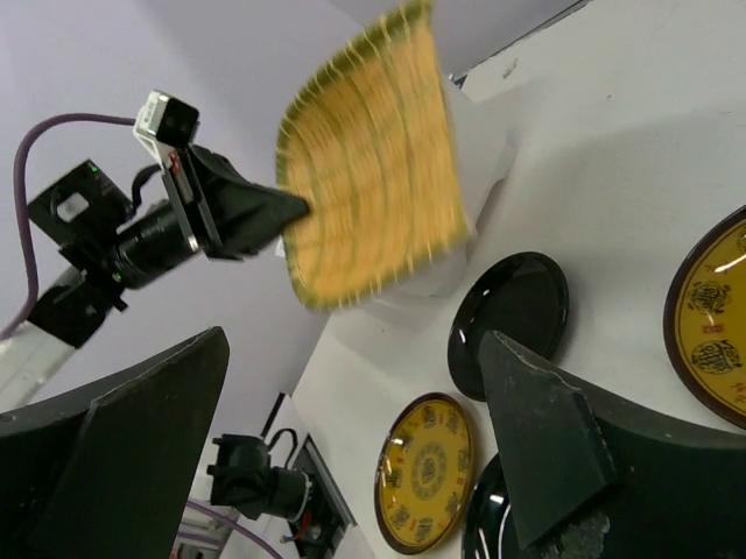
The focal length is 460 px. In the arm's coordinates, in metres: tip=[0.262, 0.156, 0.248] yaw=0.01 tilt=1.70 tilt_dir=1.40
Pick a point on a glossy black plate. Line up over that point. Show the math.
Glossy black plate: at (519, 299)
Spot straight below the gripper: (735, 524)
Offset right in the picture ≈ -0.062 m
Offset up in the picture ≈ 0.230 m
Picture right, in the arm's axes = (cos(yaw), sin(yaw)) = (cos(0.01), sin(0.01)) = (1.000, 0.010)
Picture up, in the arm's axes = (-sin(yaw), cos(yaw)) = (-0.010, 1.000)
Move = offset right · picture right + offset up · picture up = -0.062 · (1.000, 0.010) + 0.230 · (-0.010, 1.000) = (-0.064, 0.229) m
Goal = tip + move = (0.262, 0.156) + (-0.064, 0.229) = (0.198, 0.385) m
Distance to move = √((-0.064)² + 0.229²) = 0.238 m
Lined up to begin with (within 0.02 m)? 0.238 ≥ 0.02, so no
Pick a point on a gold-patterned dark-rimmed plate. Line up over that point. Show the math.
Gold-patterned dark-rimmed plate: at (426, 462)
Spot straight below the gripper: (735, 524)
Offset right in the picture ≈ -0.227 m
Offset up in the picture ≈ 0.143 m
Picture right, in the arm's axes = (cos(yaw), sin(yaw)) = (cos(0.01), sin(0.01)) = (1.000, 0.010)
Picture up, in the arm's axes = (-sin(yaw), cos(yaw)) = (-0.010, 1.000)
Move = offset right · picture right + offset up · picture up = -0.227 · (1.000, 0.010) + 0.143 · (-0.010, 1.000) = (-0.228, 0.141) m
Goal = tip + move = (0.262, 0.156) + (-0.228, 0.141) = (0.034, 0.297) m
Distance to move = √((-0.228)² + 0.141²) = 0.268 m
Lined up to begin with (within 0.02 m)? 0.268 ≥ 0.02, so no
